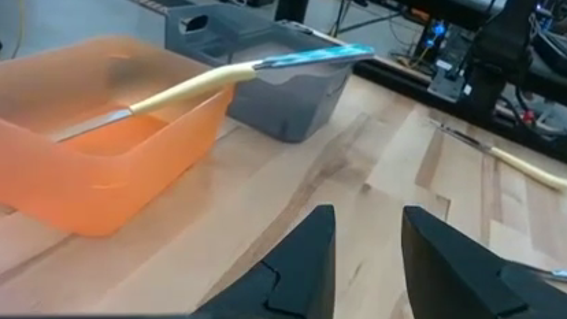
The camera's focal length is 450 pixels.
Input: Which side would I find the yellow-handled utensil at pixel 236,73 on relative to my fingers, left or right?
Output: Left
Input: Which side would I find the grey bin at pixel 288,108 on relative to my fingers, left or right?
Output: Left
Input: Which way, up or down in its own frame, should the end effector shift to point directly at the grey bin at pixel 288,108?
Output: Down
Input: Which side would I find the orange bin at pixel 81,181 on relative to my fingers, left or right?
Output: Left
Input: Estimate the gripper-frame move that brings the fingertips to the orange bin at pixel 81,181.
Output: 15.2 cm to the left; 4.9 cm down; 13.3 cm forward
